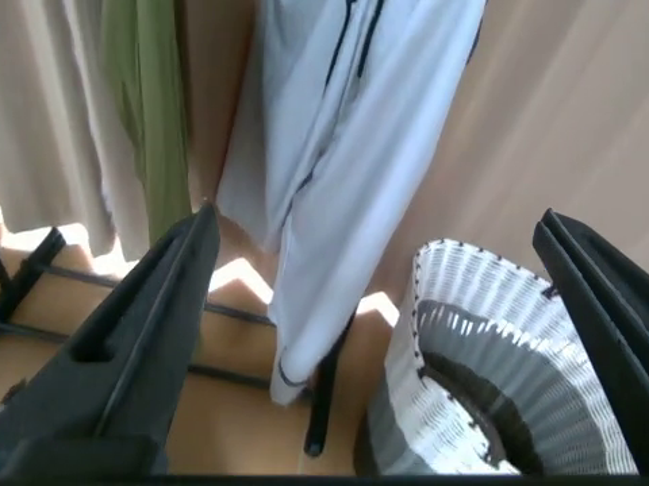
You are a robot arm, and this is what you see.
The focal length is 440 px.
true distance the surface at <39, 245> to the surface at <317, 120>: 32.4 in
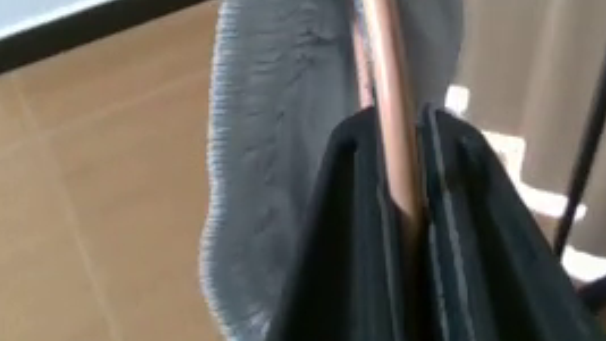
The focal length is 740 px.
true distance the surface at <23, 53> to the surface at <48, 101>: 10.6 in
